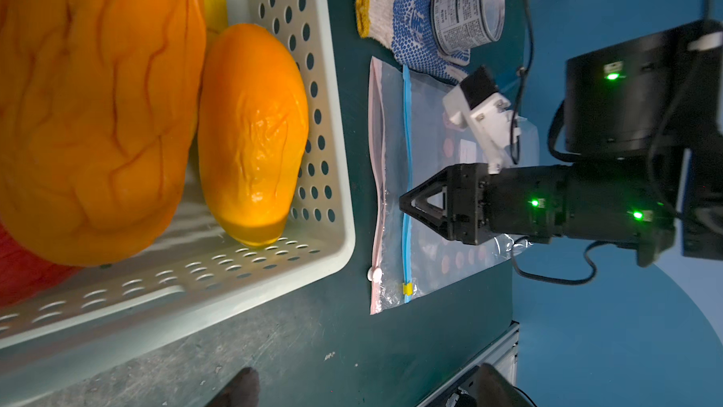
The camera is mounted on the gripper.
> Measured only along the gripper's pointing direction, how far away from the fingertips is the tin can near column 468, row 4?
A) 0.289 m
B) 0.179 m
A) 0.289 m
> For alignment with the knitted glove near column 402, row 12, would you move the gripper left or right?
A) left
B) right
B) right
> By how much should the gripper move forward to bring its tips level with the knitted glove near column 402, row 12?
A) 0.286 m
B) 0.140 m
A) 0.286 m
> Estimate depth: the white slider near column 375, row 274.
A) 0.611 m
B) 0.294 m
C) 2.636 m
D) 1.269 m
B) 0.294 m
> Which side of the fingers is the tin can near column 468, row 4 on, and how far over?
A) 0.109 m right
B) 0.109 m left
A) 0.109 m right
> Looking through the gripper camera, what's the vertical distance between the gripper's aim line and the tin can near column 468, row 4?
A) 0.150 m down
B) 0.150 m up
B) 0.150 m up
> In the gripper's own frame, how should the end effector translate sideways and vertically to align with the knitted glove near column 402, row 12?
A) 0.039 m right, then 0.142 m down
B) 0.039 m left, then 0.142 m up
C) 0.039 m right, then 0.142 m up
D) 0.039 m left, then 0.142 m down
C) 0.039 m right, then 0.142 m up
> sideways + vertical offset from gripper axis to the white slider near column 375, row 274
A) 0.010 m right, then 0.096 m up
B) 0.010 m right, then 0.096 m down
B) 0.010 m right, then 0.096 m down
